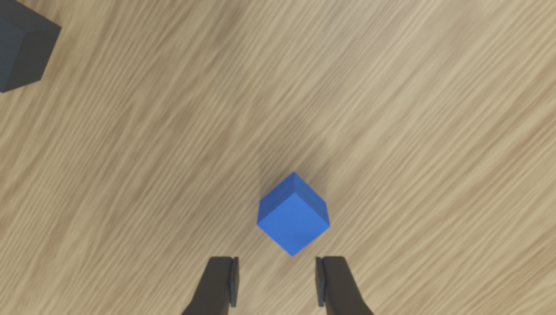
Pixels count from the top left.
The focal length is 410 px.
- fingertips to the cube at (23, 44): 11.7 cm
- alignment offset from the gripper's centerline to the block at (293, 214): 0.6 cm to the right / 1.1 cm up
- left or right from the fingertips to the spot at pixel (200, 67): left
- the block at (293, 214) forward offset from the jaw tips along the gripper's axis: 2.1 cm
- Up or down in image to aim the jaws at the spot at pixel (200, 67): up
